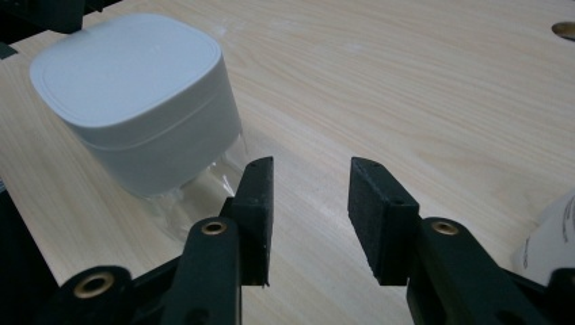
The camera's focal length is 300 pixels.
**Question:** What's the camera's distance to point (308, 248) in mm?
**Answer:** 192 mm

**Question:** what's the real distance point (76, 27) to point (308, 248)
(in mm)
**Answer:** 181 mm

**Question:** what depth is point (311, 138) at
(in mm)
**Answer:** 251 mm

**Question:** What's the camera depth reading for point (533, 145) in mm?
**Answer:** 232 mm

**Question:** What depth would a depth sensor at the camera report for point (76, 27) in mm?
**Answer:** 153 mm

**Question:** Answer this for the image: point (454, 192) closer to the camera than point (164, 156)? (Y/N)
**Answer:** N

**Question:** How far does the camera sit from point (212, 50) in mm?
**Answer:** 133 mm

